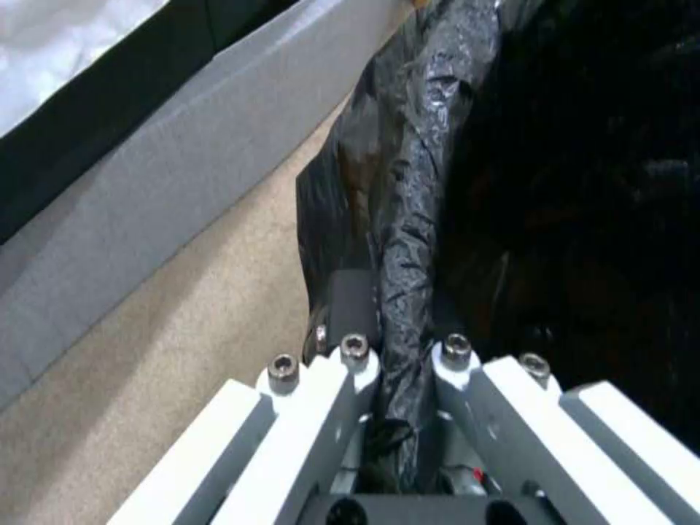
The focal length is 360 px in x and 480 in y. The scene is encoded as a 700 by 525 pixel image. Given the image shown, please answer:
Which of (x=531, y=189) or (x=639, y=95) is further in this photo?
(x=531, y=189)

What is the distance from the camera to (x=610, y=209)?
187 mm

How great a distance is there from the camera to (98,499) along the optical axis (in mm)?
412

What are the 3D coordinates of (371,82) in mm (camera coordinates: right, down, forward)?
(9, -56, 148)

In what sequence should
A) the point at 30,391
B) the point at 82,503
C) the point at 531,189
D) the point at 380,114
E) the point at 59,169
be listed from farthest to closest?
the point at 30,391 → the point at 82,503 → the point at 59,169 → the point at 531,189 → the point at 380,114

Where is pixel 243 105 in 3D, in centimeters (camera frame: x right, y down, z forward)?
(-16.6, -18.3, 55.3)

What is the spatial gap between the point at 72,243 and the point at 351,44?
1.807ft

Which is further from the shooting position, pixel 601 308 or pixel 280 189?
pixel 280 189

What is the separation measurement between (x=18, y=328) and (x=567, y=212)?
57.0 centimetres

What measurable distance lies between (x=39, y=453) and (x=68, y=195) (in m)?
0.243

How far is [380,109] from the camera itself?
0.452ft

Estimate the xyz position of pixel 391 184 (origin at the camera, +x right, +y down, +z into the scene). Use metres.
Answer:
(0.014, -0.019, 0.117)

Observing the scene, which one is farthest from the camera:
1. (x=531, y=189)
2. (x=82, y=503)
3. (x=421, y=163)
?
(x=82, y=503)

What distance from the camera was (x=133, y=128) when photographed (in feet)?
1.414

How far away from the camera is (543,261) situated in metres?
0.210

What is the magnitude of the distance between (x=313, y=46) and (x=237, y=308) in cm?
36.6

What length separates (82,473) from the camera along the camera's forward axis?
0.424 metres

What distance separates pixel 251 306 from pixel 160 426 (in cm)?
16.8

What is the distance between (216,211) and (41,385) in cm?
29.6

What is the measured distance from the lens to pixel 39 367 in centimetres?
46.7

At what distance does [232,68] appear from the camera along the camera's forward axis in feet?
1.707

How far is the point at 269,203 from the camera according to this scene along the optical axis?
2.107 ft

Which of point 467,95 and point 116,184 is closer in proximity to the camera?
point 467,95
